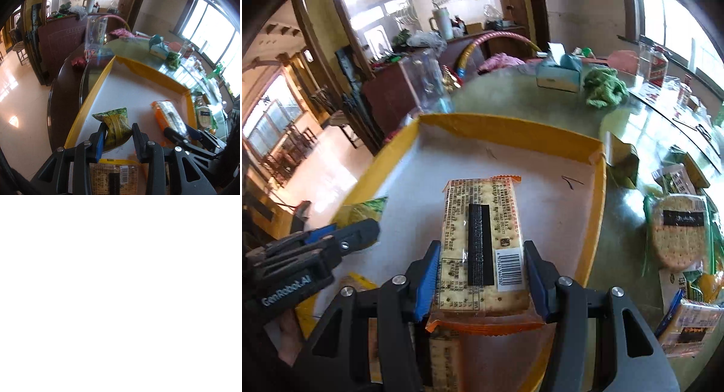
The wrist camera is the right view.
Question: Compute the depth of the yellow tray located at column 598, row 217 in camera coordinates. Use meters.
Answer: Depth: 0.109 m.

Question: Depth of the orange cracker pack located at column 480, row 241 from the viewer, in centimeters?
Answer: Roughly 11.6 cm from the viewpoint.

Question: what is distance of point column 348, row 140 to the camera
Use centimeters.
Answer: That's 221.9 cm.

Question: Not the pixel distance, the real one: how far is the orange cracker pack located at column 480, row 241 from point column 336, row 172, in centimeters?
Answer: I get 252.6 cm.

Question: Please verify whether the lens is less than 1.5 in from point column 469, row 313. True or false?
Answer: false

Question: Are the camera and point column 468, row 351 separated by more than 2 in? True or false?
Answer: true

